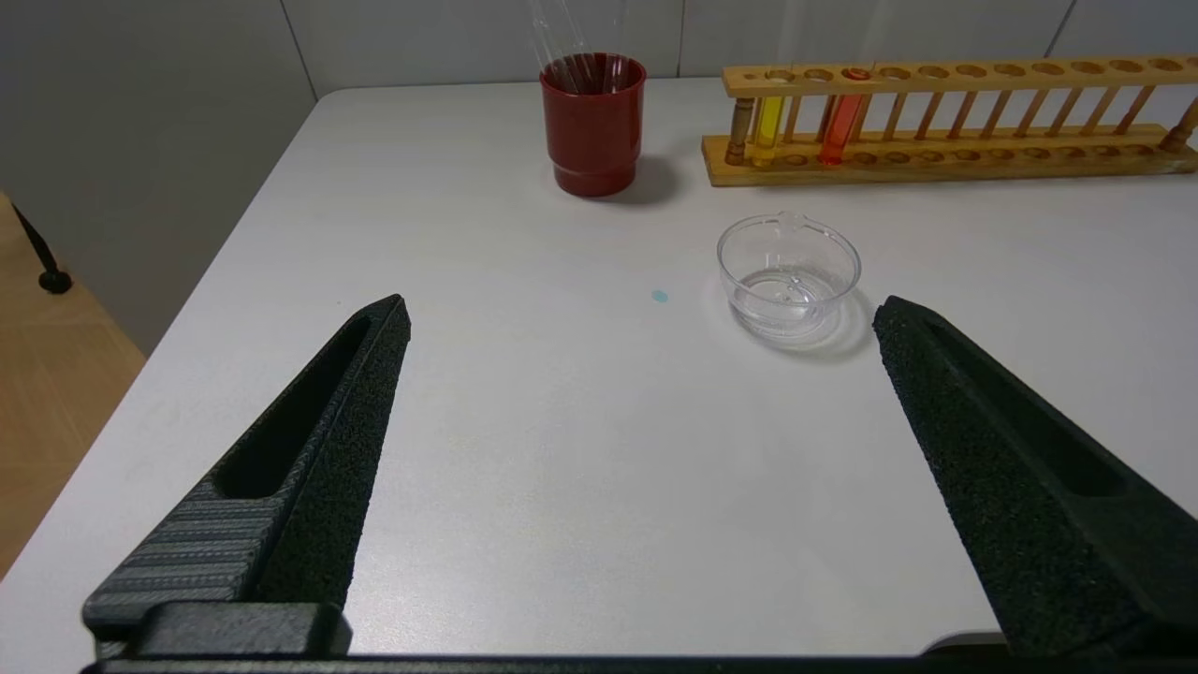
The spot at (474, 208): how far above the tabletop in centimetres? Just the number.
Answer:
0.0
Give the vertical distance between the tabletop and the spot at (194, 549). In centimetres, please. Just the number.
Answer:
21.9
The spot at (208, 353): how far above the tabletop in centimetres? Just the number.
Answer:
0.0
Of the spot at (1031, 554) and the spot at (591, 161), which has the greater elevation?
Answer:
spot at (1031, 554)
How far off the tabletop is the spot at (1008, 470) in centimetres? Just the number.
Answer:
20.9
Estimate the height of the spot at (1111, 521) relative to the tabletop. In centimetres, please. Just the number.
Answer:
21.6
